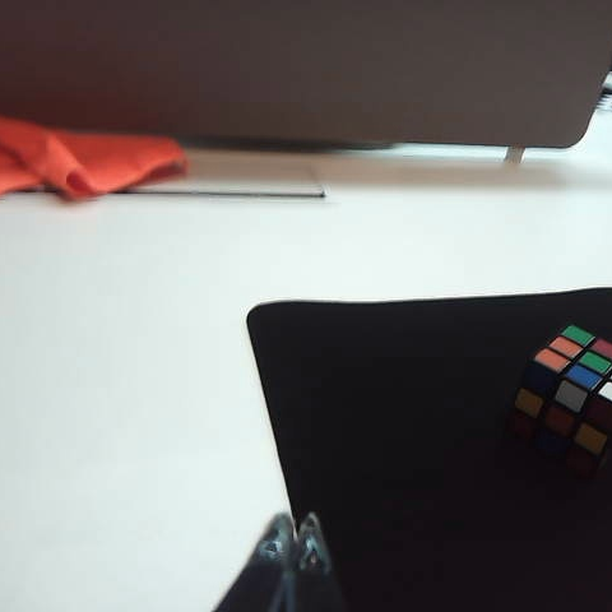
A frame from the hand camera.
[request] In this image, is the cube located at (579, 399) less than 40 centimeters from the tips of the fingers? Return a boolean. (Use 'N/A' if it's out of view.)
[reply] true
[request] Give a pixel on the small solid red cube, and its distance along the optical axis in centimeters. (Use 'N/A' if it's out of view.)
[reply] N/A
